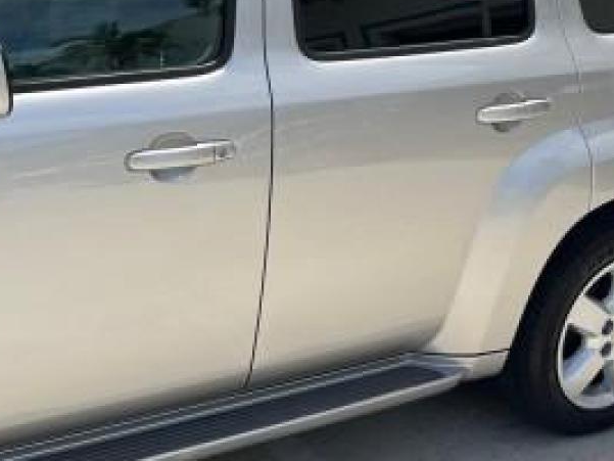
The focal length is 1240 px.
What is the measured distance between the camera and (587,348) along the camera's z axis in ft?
13.2

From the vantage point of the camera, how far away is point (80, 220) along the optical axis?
9.20 feet

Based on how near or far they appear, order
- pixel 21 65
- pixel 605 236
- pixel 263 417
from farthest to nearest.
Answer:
1. pixel 605 236
2. pixel 263 417
3. pixel 21 65

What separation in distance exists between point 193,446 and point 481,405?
4.86ft

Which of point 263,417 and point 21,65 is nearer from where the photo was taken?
point 21,65

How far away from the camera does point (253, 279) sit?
3142 mm

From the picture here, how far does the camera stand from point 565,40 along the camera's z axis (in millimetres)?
3664

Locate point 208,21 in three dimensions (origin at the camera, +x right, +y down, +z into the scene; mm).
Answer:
(-243, -516, 3033)

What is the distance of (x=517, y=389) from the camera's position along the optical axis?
3987 mm

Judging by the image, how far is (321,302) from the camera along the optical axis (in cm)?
332

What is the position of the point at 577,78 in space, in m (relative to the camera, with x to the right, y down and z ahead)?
(0.80, -0.45, 3.66)

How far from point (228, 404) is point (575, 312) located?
122 cm

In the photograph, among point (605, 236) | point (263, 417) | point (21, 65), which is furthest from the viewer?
point (605, 236)

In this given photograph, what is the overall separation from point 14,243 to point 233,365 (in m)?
0.76

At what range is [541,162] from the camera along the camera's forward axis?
3.61 m

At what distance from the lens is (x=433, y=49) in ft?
11.2

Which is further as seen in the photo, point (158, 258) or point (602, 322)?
point (602, 322)

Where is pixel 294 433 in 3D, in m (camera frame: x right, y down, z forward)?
(-0.04, 0.58, 3.59)

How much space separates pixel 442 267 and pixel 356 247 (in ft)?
1.13

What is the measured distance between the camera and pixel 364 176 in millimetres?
3253

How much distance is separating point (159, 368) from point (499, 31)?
1.38 metres

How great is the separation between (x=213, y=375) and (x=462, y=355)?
0.86 meters
